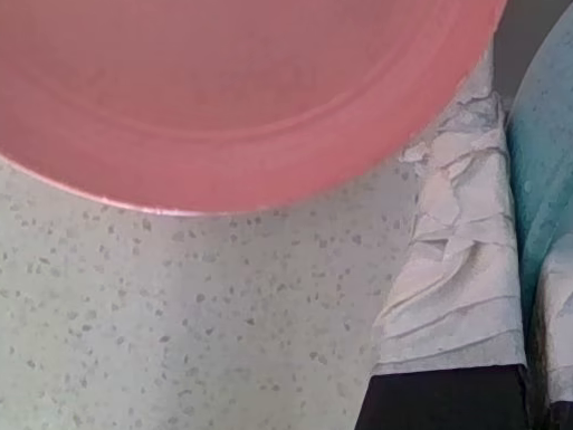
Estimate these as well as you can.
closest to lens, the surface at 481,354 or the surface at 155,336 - the surface at 481,354
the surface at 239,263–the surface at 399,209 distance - 7 cm
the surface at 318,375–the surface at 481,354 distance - 25 cm
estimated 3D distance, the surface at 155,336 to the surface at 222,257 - 4 cm
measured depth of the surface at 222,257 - 30 cm
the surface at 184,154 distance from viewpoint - 27 cm
